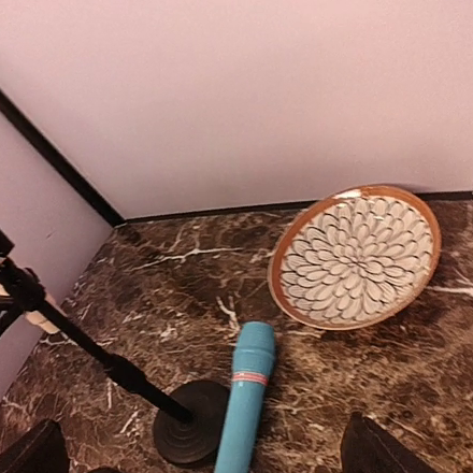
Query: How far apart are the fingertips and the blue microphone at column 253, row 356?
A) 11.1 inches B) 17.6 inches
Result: A)
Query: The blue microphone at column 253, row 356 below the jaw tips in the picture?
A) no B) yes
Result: A)
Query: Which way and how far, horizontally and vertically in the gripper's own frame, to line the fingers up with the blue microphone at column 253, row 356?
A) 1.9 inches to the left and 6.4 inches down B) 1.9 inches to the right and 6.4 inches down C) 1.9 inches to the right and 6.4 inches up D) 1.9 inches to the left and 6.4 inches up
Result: B)
